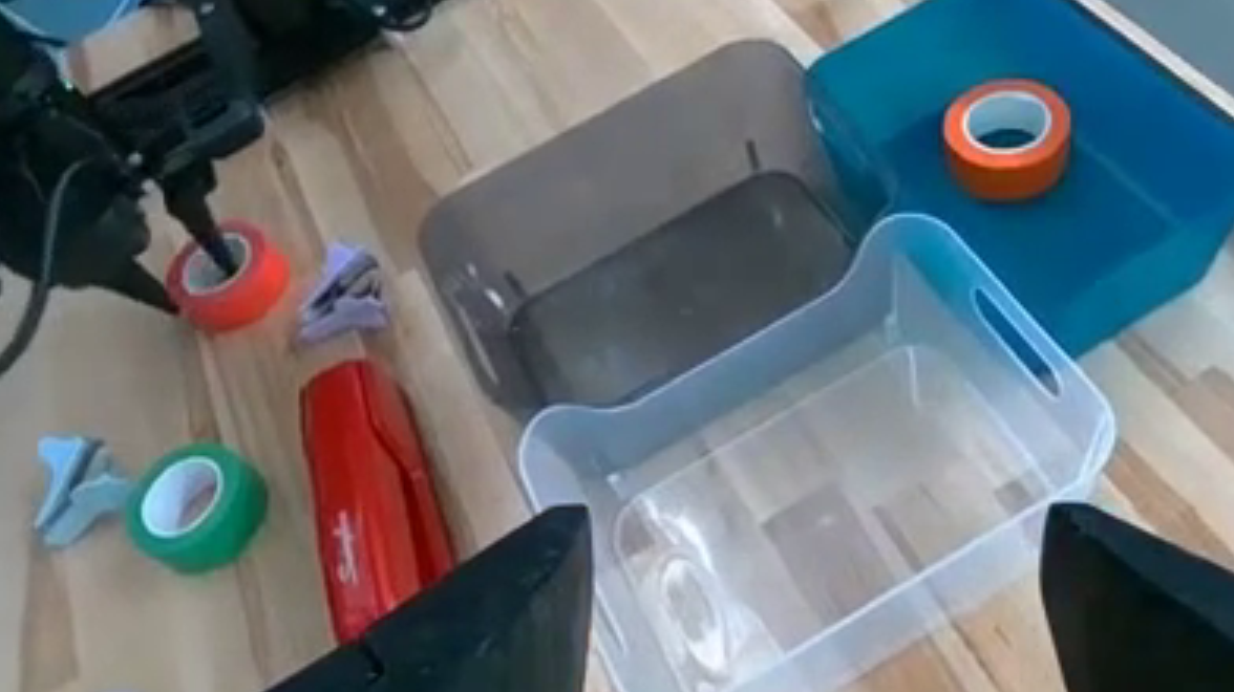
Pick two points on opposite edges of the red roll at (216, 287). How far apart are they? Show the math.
Real size ≈ 6.4 cm
Opposite edges: (180, 311), (278, 249)
Size in pixels = sqrt((278 - 180)^2 + (311 - 249)^2) = 116 px
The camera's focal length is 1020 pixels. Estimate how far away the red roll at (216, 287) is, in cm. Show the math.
Depth = focal length * real size / size in pixels = 1020 * 6.4 / 116 = 56.3 cm
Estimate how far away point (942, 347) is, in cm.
47.4
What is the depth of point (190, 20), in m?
0.760
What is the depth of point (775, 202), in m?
0.546
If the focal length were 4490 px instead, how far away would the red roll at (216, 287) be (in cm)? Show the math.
Depth = focal length * real size / size in pixels = 4490 * 6.4 / 116 = 247.7 cm
